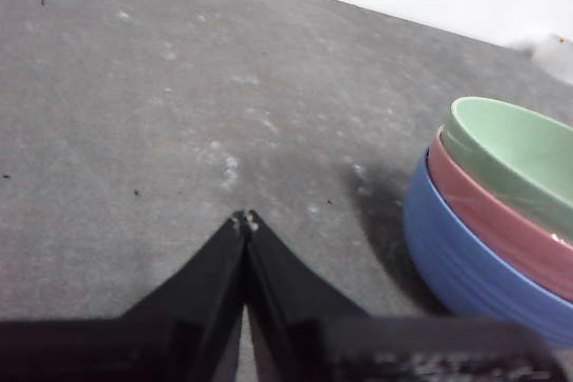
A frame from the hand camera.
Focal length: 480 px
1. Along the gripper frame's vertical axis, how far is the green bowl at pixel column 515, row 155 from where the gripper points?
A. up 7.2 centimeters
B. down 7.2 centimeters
B
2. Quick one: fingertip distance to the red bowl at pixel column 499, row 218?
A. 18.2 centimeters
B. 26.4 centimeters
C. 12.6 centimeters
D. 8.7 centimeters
A
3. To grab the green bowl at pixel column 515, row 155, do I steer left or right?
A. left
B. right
B
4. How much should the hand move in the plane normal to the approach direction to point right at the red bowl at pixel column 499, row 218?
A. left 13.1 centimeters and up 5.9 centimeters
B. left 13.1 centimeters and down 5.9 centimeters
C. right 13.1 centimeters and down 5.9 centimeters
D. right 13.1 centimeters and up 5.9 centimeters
C
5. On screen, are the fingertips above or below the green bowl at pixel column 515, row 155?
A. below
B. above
A
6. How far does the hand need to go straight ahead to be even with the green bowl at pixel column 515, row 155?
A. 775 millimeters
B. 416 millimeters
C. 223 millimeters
C
